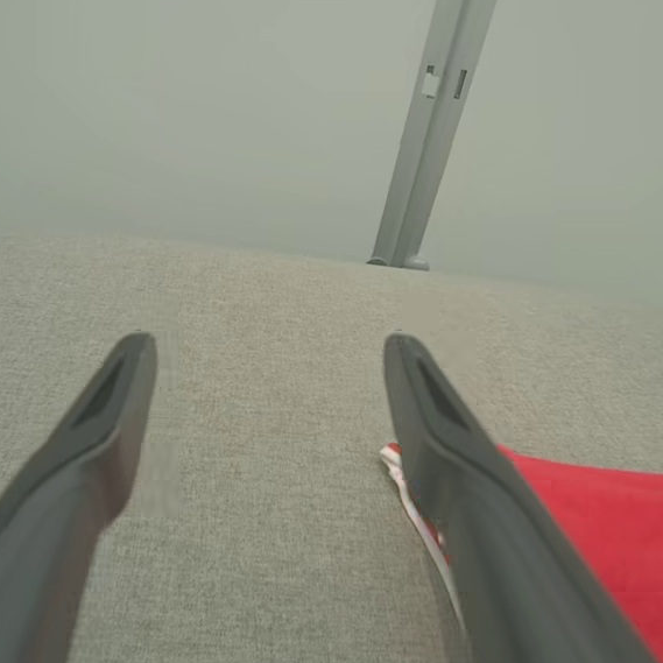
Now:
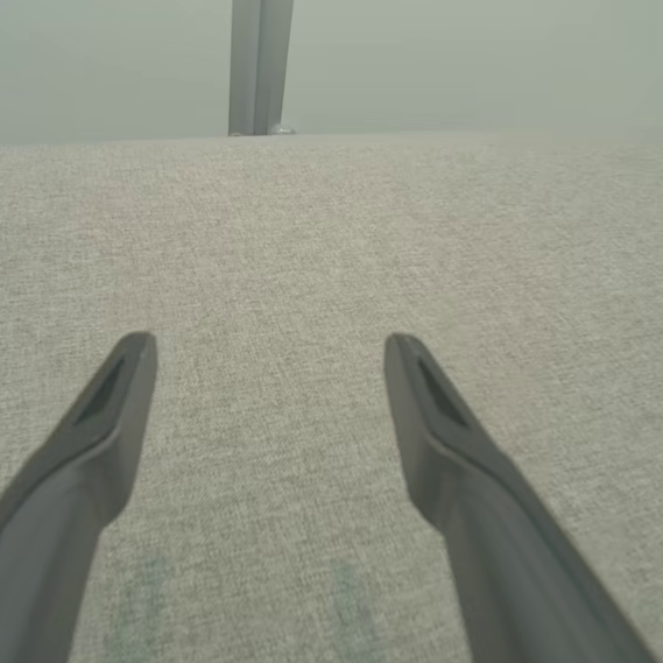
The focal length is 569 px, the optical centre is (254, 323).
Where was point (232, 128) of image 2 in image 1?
[375, 255]
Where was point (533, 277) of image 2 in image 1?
[602, 410]
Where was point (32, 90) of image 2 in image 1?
[225, 202]
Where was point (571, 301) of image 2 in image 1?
[628, 431]
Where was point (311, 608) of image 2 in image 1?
[419, 555]
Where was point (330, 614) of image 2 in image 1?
[430, 560]
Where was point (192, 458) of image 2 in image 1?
[355, 463]
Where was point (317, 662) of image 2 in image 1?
[420, 581]
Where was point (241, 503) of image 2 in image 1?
[383, 493]
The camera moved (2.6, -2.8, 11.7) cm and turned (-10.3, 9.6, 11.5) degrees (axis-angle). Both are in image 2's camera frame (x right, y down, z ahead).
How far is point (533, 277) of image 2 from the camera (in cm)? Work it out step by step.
In image 1: (602, 410)
Lens distortion: small
Corrected for the turn = (602, 410) rotated by (10.3, -9.6, -11.5) degrees = (482, 249)
Parallax in x = 482 − 533 = -51 px
Pixels from centre = 482 − 254 = 228 px
Depth = (focal length × move right − pixels from centre × move ahead) ÷ parallax = (569 × 2.6 − 228 × 11.7) ÷ (-51) = (1479.4 − 2667.6) ÷ (-51) = -1188.2 ÷ (-51) = 23.3 cm
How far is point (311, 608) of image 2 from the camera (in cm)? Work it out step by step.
In image 1: (419, 555)
Lens distortion: small
Corrected for the turn = (419, 555) rotated by (10.3, -9.6, -11.5) degrees = (344, 412)
Parallax in y = 412 − 608 = -196 px
Pixels from centre = 412 − 323 = 89 px
Depth = (focal length × move down − pixels from centre × move ahead) ÷ parallax = (569 × (-2.8) − 89 × 11.7) ÷ (-196) = (-1593.2 − 1041.3) ÷ (-196) = -2634.5 ÷ (-196) = 13.4 cm
